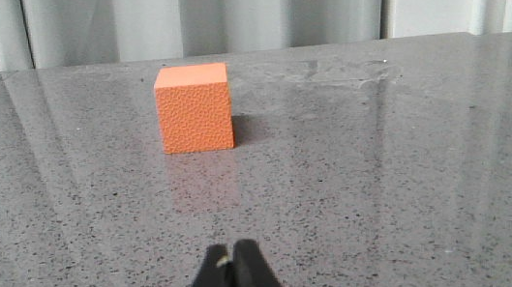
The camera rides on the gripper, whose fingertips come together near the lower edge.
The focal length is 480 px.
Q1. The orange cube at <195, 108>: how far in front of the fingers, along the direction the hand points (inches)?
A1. Looks like 10.8 inches.

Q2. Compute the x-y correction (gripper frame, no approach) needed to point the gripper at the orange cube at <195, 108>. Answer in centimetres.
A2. Go 3.4 centimetres to the left and 3.5 centimetres down.

